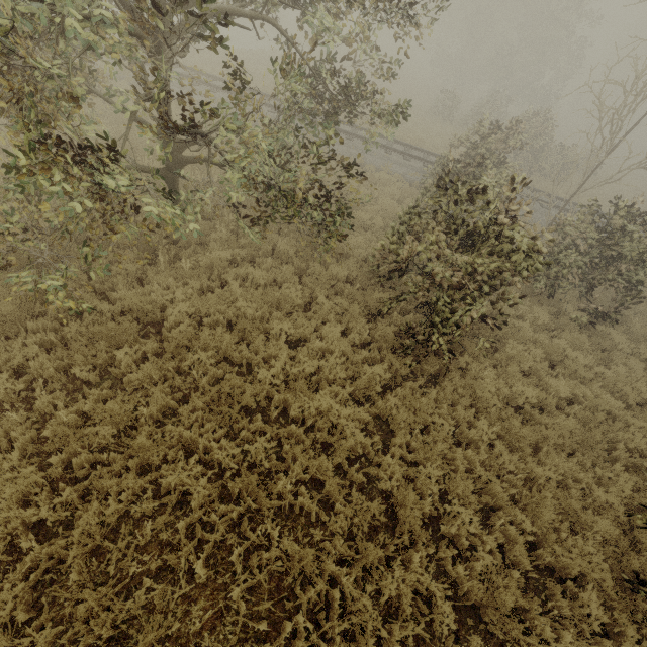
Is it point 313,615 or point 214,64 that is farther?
point 214,64

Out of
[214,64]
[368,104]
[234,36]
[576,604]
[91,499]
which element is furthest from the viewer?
[234,36]

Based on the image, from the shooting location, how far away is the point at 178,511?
4199mm

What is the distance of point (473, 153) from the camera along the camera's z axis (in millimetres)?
12180

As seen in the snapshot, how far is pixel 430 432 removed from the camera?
6.25 m

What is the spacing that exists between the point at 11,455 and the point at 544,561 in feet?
26.0

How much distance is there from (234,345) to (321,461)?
8.80ft

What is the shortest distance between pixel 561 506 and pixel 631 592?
1.50m

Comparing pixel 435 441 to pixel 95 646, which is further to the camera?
pixel 435 441

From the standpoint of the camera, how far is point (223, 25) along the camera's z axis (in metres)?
4.08

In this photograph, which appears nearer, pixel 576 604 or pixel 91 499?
pixel 91 499

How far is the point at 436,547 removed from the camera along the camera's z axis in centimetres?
506

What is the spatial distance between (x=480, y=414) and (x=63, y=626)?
23.1 feet

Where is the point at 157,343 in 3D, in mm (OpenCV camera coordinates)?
(-3233, 383, 6289)

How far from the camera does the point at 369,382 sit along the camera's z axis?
6.61 m

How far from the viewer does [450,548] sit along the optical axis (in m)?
5.00

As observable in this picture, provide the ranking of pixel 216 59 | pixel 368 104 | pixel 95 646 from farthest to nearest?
1. pixel 216 59
2. pixel 368 104
3. pixel 95 646

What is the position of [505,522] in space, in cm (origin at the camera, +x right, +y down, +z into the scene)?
(305, 332, 541)

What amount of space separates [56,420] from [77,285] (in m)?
2.72

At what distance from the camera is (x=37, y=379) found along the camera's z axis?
17.4 ft

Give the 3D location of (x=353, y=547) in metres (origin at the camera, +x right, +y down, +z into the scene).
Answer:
(0.43, 3.23, 4.66)

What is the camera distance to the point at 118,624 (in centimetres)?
371

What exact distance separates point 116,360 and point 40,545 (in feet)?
8.65
